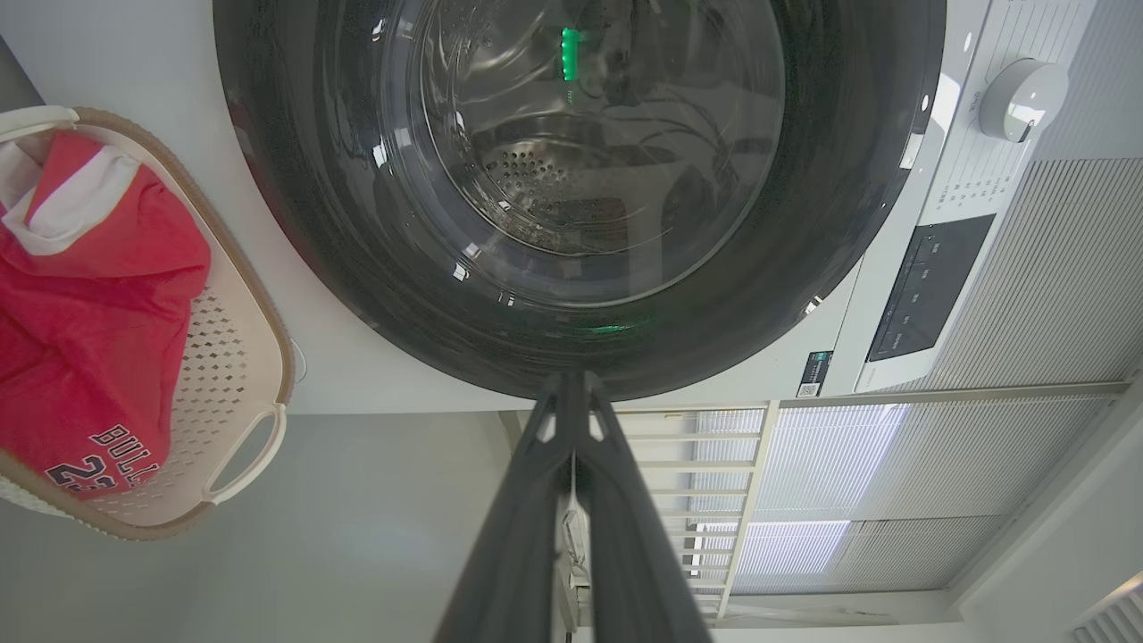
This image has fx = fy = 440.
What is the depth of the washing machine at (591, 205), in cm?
38.3
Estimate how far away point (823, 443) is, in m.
1.918
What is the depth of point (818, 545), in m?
2.355
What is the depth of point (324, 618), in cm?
70.9
